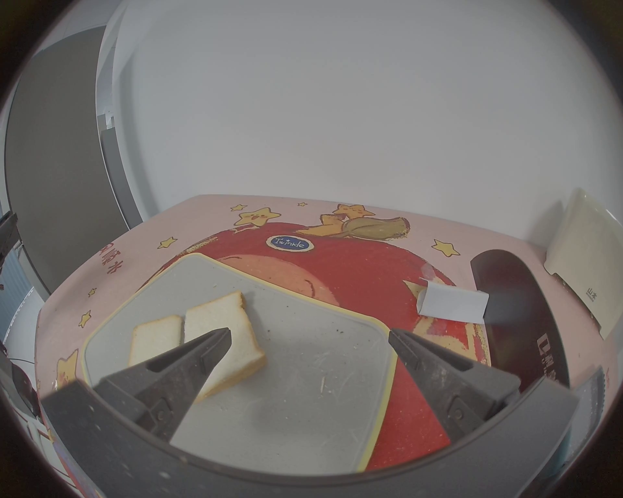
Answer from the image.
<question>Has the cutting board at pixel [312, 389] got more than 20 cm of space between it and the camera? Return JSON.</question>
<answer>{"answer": false}</answer>
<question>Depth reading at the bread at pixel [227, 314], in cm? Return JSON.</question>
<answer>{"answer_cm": 11.6}</answer>
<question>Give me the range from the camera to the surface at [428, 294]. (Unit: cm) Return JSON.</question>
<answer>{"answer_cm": 11.2}</answer>
